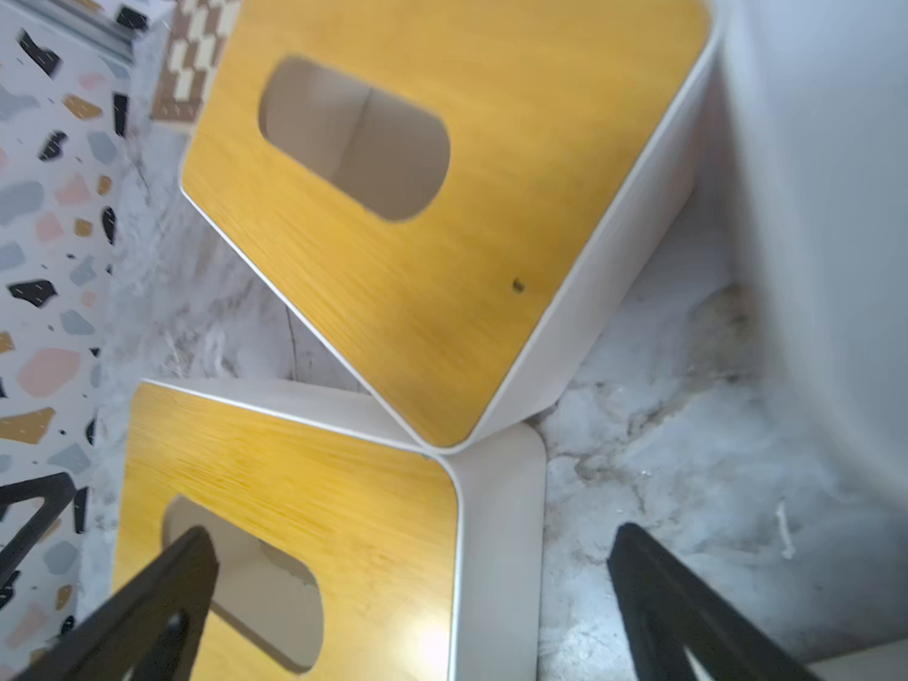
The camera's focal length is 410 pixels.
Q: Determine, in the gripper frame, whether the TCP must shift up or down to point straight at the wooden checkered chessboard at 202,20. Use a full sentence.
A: For pointing at the wooden checkered chessboard at 202,20, the required vertical shift in the gripper frame is up.
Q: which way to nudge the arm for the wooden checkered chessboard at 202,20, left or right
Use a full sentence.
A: To line up with the wooden checkered chessboard at 202,20, the gripper must shift left.
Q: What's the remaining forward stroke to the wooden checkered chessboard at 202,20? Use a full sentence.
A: Measured along the approach axis, the fingertips are short of the wooden checkered chessboard at 202,20 by 365 millimetres.
